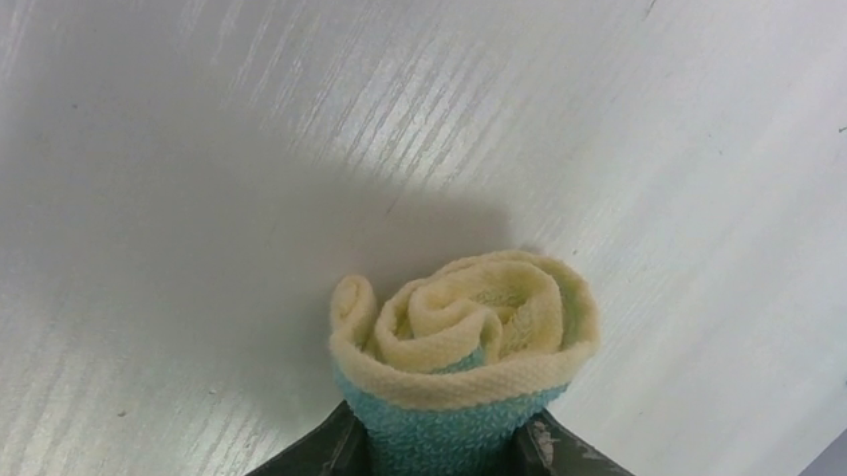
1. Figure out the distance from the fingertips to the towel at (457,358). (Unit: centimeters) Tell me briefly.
The gap between the jaw tips and the towel at (457,358) is about 3.9 centimeters.
